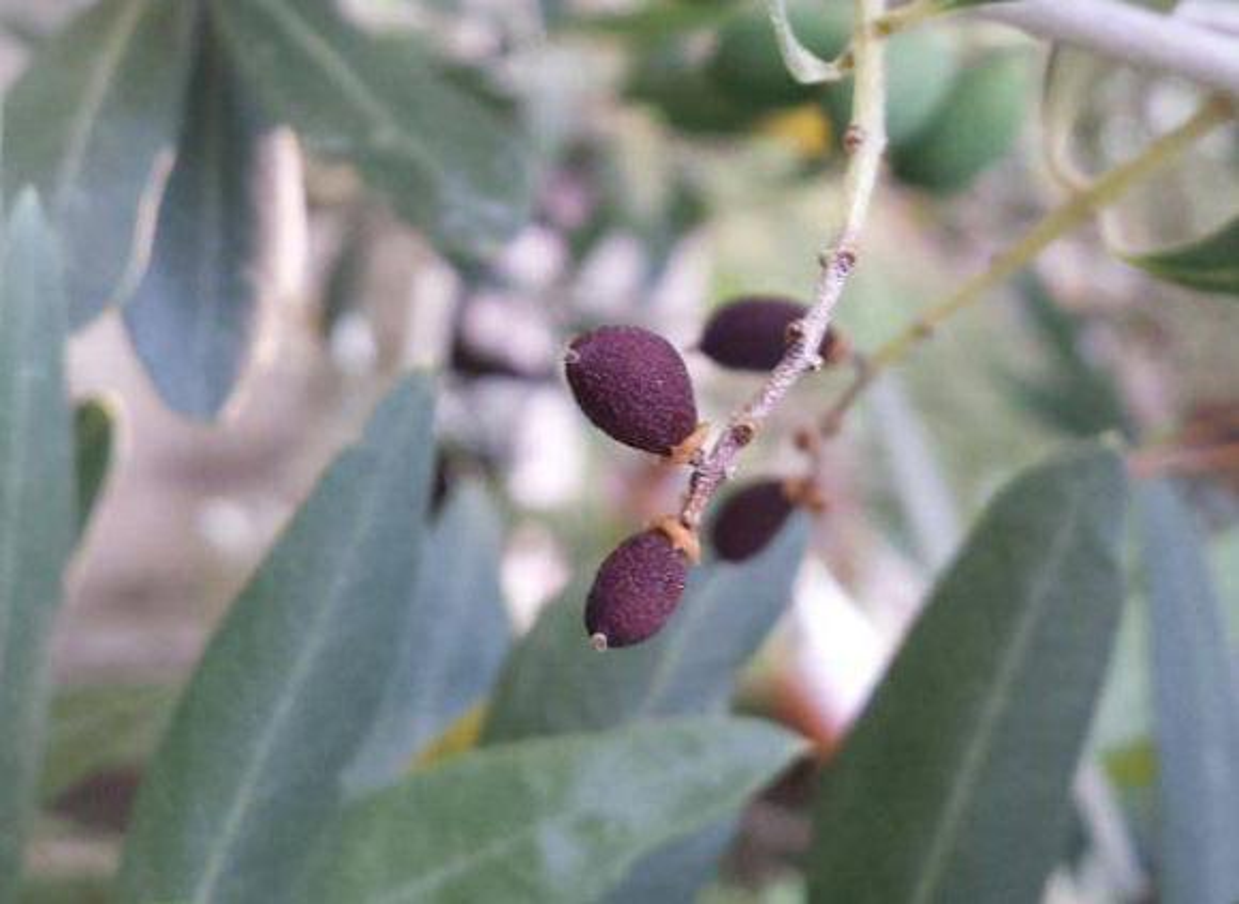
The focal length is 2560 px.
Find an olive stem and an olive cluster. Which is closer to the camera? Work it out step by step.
Olive stem: pixel (1026, 251), depth: about 20.6 cm
Olive cluster: pixel (676, 434), depth: about 15.6 cm
Comparison: 15.6 < 20.6
Closer: olive cluster
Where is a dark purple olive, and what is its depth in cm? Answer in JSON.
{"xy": [755, 332], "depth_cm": 19.1}
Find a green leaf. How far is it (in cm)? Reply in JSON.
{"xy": [210, 242], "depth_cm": 25.2}
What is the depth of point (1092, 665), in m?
0.218
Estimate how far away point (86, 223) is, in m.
0.235
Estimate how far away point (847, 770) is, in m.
0.226
